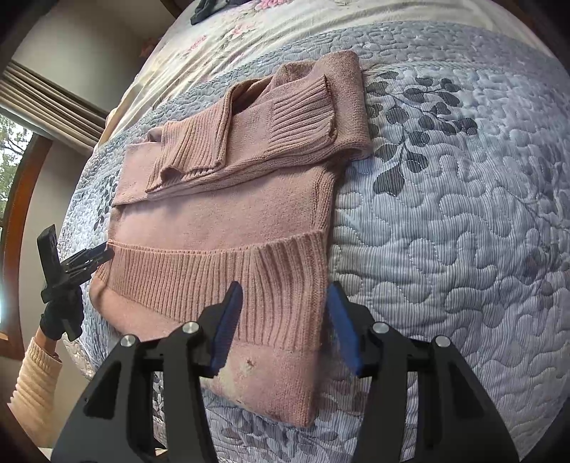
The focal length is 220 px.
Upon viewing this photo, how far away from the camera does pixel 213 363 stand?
0.215ft

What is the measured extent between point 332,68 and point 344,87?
0.038 m

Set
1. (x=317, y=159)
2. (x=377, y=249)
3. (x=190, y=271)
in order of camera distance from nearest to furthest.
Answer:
(x=377, y=249) < (x=317, y=159) < (x=190, y=271)

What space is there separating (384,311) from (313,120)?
0.177m

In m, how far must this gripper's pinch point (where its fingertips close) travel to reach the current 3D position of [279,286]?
0.033

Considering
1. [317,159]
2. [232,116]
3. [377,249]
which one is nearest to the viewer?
[377,249]

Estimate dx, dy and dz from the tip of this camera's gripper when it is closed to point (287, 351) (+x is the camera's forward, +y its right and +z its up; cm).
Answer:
(0.8, 0.0, -4.6)

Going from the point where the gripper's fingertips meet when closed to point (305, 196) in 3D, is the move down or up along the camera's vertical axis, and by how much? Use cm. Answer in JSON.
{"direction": "up", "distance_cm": 6.7}

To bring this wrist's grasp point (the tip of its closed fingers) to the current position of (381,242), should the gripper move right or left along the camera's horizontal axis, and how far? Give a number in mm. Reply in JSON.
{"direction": "right", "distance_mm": 65}

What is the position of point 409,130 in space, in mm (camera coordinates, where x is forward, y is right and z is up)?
(155, 109, 91)

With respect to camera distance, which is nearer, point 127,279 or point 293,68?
point 293,68

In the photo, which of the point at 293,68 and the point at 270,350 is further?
the point at 293,68

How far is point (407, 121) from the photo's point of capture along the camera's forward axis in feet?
0.513

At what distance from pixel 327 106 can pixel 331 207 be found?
10.3cm

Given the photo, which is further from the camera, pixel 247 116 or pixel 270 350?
pixel 247 116

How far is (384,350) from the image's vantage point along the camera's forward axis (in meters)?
0.064

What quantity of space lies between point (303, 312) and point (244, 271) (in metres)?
0.067

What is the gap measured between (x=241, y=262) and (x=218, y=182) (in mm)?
108

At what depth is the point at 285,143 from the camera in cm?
19.6

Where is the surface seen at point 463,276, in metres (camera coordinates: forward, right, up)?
(0.107, 0.118, -0.028)

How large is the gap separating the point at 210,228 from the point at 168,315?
11.7cm

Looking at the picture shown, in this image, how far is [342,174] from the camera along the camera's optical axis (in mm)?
183

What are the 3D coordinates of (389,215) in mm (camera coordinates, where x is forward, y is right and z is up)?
(143, 74, 13)

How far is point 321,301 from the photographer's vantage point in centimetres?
14.4

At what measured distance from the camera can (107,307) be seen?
0.264m

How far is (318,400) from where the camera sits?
0.431 feet

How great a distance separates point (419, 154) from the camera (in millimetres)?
145
